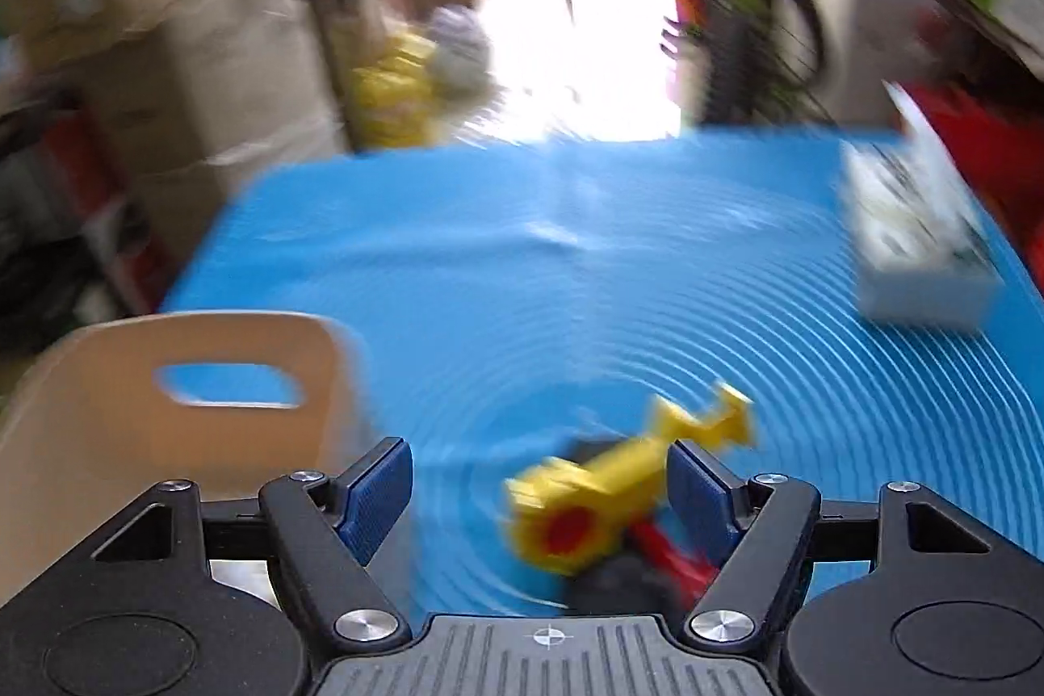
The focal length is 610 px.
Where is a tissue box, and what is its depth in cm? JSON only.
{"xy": [912, 278], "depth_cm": 30.6}
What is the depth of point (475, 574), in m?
0.26
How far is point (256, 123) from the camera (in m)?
0.93
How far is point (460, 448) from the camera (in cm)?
31.8
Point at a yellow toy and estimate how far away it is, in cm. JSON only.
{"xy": [572, 512], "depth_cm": 23.5}
